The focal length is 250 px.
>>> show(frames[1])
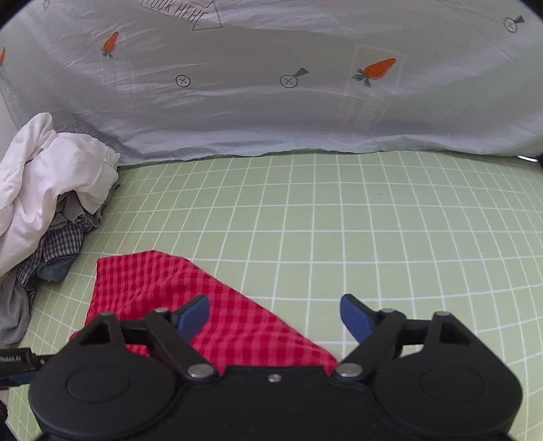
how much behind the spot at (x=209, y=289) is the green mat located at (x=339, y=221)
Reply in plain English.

Approximately 5.9 cm.

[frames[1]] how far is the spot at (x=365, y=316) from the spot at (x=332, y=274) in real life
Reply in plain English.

18.7 cm

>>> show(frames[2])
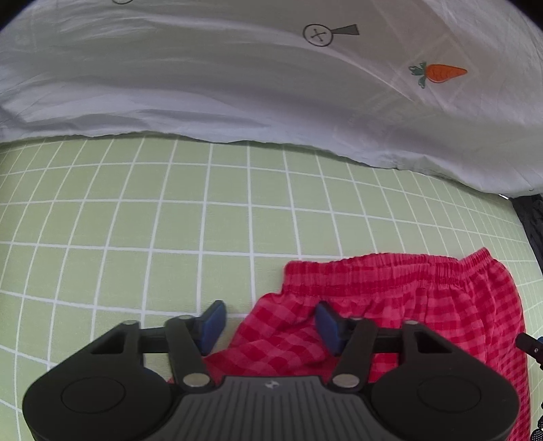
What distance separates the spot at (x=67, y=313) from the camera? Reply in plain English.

I'd say 13.4 cm.

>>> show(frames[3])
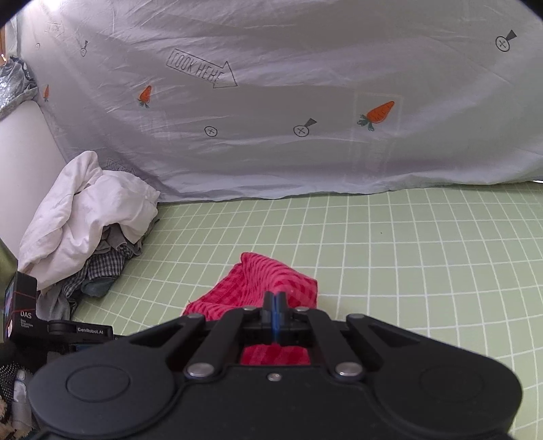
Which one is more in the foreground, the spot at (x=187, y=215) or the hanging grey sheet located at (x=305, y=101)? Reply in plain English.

It's the hanging grey sheet located at (x=305, y=101).

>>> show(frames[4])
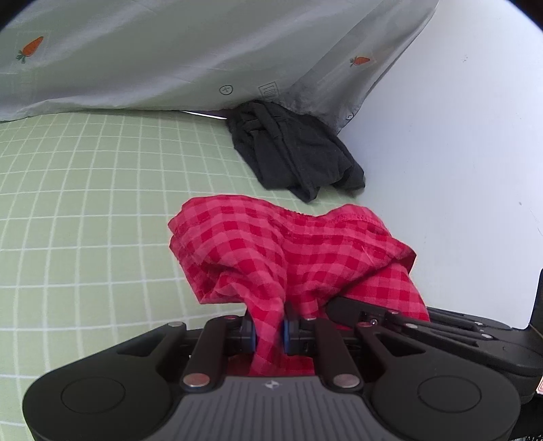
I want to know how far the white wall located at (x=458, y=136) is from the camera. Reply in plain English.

Depth: 35.0 cm.

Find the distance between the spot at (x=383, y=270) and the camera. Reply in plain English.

The depth is 15.0 cm.

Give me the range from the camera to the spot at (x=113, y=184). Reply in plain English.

About 30.6 cm from the camera.

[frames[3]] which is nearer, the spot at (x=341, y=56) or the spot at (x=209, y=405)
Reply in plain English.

The closer one is the spot at (x=209, y=405).

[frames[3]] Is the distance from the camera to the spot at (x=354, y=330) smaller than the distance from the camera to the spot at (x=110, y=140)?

yes

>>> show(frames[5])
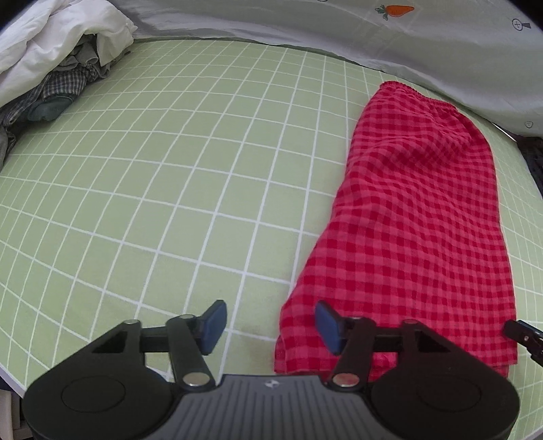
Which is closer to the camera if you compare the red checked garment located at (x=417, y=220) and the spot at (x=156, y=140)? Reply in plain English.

I'd say the red checked garment located at (x=417, y=220).

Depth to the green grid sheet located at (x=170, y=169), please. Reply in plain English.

Approximately 23.6 cm.

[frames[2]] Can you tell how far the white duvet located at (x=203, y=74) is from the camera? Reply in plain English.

Depth: 20.9 cm.

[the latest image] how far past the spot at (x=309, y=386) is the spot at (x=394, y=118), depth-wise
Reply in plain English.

19.1 cm.

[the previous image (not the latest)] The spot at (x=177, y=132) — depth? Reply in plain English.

About 44.3 cm from the camera.

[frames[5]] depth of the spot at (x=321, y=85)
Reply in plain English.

About 33.0 cm from the camera.

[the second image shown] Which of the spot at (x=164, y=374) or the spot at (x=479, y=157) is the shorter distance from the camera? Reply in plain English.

The closer one is the spot at (x=164, y=374).

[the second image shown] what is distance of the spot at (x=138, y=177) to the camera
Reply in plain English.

Approximately 20.5 cm.

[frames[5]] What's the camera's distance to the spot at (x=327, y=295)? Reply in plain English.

Looks like 16.9 cm.

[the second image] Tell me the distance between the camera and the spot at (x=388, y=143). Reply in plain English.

Depth: 28.9 cm.

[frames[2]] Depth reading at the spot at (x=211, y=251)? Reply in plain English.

The camera is 18.7 cm from the spot at (x=211, y=251).

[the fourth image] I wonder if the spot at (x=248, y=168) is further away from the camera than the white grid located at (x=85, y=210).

yes

